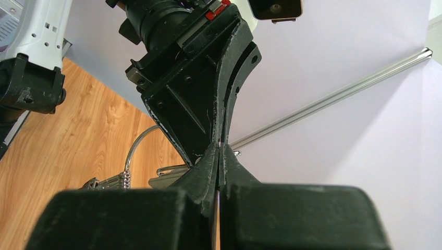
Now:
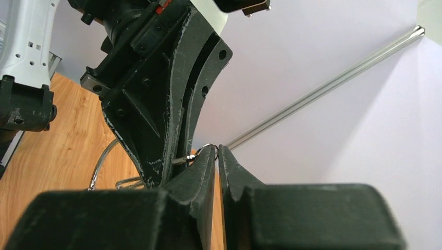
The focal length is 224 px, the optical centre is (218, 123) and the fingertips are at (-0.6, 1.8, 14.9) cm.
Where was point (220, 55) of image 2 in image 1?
[252, 60]
